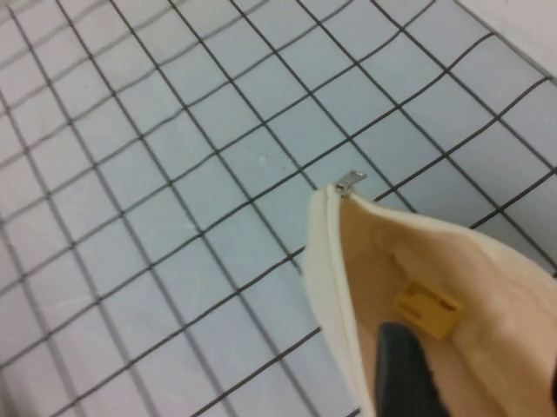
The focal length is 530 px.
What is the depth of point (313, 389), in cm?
30.7
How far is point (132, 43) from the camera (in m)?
0.455
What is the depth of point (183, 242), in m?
0.365
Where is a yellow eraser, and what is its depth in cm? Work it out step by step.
Position in the image: (426, 307)
Edge pixels: (402, 291), (455, 326)
Size in the image = √((455 - 402)² + (326 - 291)²) = 64 px
Real size ≈ 3.4 cm
Depth = focal length × real size / size in the image = 530 × 3.4 / 64 = 28.2 cm
